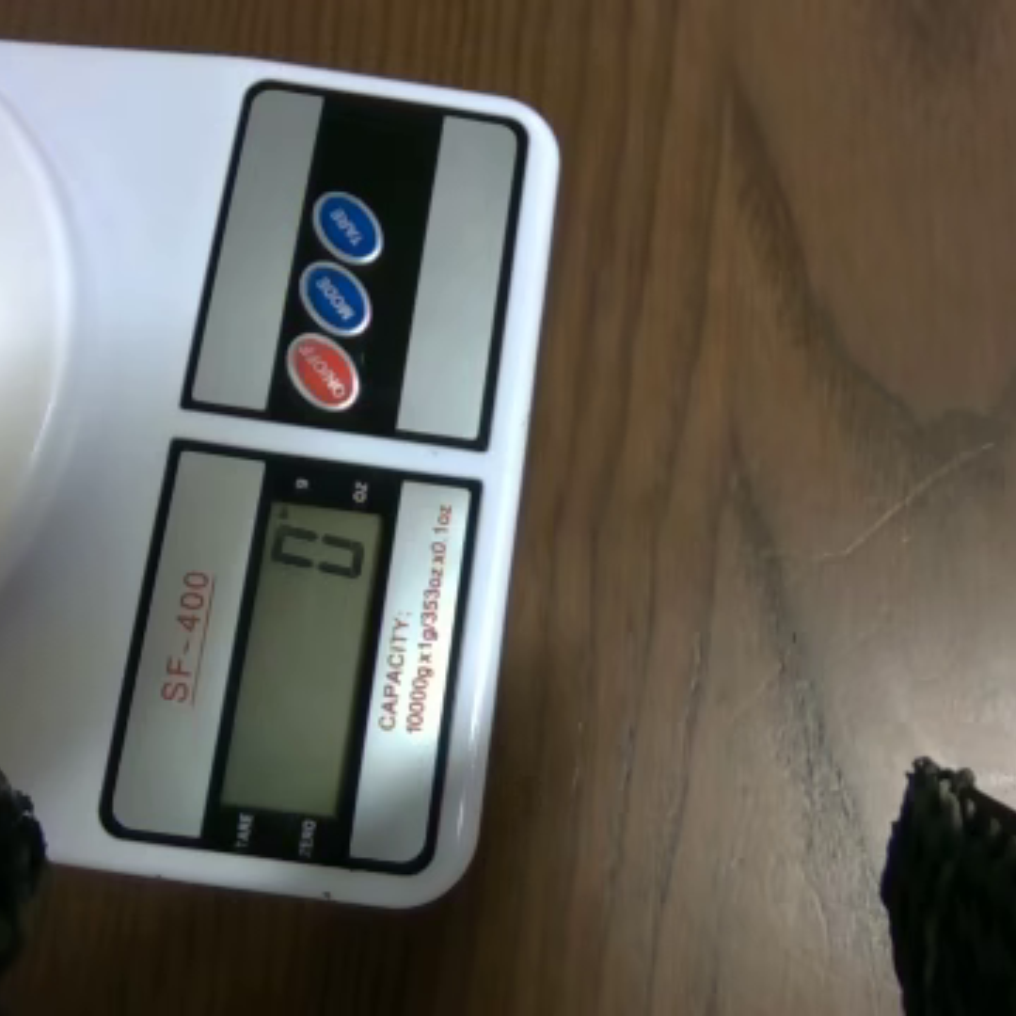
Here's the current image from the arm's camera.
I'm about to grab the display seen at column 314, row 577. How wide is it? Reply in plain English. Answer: The width of the display seen at column 314, row 577 is 2.0 cm.
